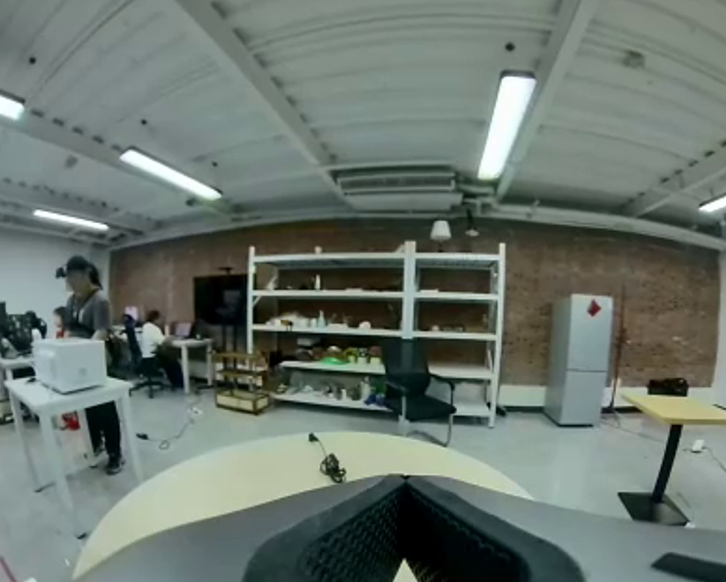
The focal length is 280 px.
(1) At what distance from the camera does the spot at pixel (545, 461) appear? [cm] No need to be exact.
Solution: It's 175 cm away.
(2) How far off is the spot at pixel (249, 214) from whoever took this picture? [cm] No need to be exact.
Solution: That's 413 cm.
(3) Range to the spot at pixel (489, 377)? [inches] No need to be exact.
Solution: Roughly 104 in.
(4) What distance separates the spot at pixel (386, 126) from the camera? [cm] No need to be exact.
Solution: It's roughly 235 cm from the lens.
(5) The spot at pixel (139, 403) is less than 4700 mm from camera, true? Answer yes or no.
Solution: yes
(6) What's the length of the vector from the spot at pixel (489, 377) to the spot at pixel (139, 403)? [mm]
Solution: They're about 4184 mm apart.
